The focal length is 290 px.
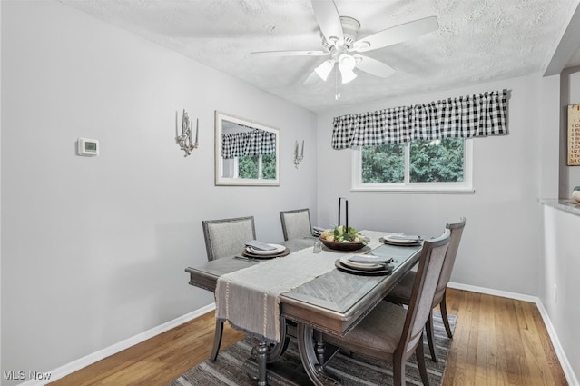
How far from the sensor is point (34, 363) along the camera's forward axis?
1.71 metres

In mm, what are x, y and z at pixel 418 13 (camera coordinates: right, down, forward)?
(843, -1175, 1871)

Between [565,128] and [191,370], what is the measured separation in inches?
153

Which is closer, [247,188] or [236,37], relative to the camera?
[236,37]

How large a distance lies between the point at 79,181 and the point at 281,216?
1.61 m

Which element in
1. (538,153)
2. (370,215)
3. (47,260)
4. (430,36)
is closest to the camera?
(47,260)

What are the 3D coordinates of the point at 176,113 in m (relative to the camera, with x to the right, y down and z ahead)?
(-0.98, -0.68, 2.47)

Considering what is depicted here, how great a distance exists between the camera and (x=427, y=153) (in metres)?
3.62

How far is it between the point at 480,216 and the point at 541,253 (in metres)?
0.62

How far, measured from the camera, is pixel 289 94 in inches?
140

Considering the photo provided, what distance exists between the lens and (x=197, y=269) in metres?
1.66

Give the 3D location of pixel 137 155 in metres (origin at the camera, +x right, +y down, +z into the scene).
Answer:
(-1.17, -0.29, 2.21)

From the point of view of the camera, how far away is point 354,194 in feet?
13.4

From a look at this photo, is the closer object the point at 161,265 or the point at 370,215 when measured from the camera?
the point at 161,265

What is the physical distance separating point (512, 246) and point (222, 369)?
3104 millimetres

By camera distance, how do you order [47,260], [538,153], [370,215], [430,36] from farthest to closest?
[370,215], [538,153], [430,36], [47,260]

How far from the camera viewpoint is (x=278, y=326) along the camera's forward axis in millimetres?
1267

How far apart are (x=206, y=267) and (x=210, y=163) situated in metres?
1.33

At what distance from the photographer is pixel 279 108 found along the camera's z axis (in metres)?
3.65

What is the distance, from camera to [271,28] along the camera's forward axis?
2.06 m

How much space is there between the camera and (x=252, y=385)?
67.5 inches

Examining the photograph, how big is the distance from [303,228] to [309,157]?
1573mm

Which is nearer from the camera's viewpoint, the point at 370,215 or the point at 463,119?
the point at 463,119
